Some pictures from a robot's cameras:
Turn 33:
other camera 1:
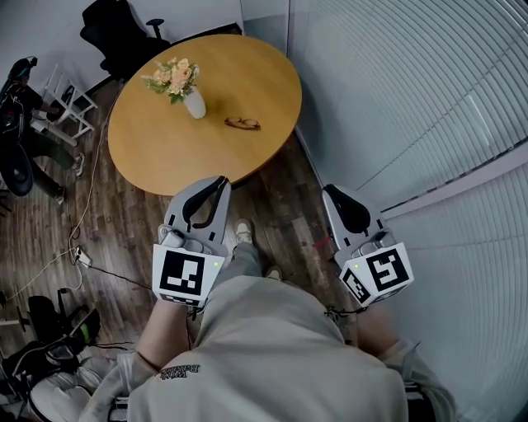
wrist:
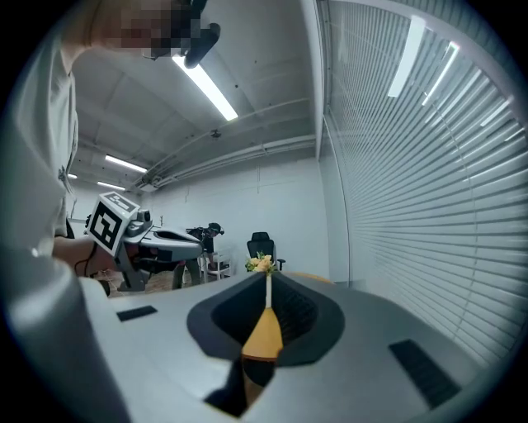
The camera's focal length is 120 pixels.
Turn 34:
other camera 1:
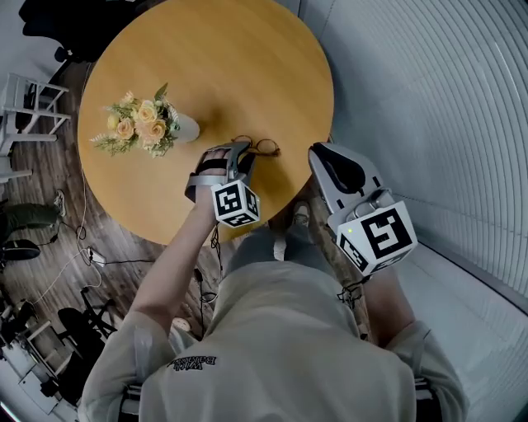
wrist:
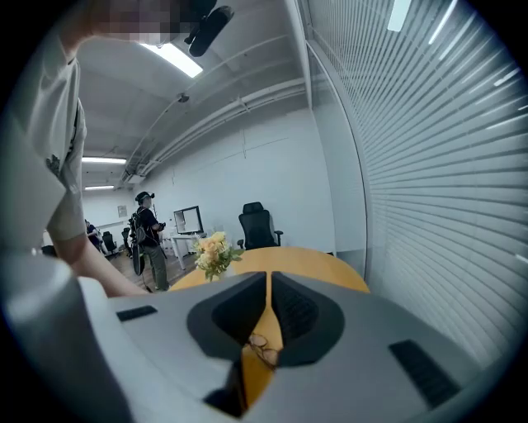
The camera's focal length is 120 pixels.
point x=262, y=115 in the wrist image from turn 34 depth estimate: 2.1 meters.
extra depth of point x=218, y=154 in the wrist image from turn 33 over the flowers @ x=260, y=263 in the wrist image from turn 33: 2.4 meters.
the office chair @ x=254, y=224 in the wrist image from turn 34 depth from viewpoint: 2.1 meters.
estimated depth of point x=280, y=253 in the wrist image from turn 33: 2.5 meters.
